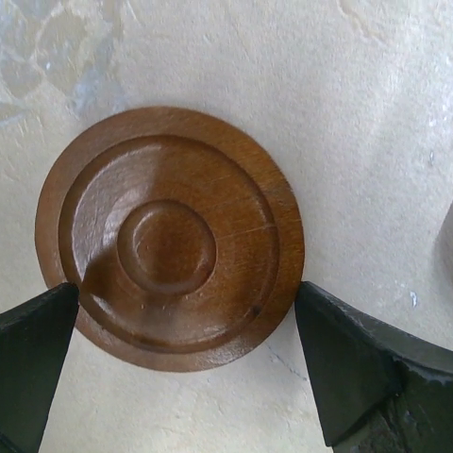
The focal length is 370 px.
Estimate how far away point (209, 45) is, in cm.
13.5
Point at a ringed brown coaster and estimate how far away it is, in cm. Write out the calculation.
Position in the image: (170, 237)
Edge pixels: (93, 126), (249, 350)
Size in the image = √((249 - 93)² + (350 - 126)²) = 273 px
Real size ≈ 11.0 cm
Depth = focal length × real size / size in the image = 370 × 11.0 / 273 = 14.9 cm
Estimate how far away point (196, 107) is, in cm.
14.1
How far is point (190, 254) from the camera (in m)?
0.147
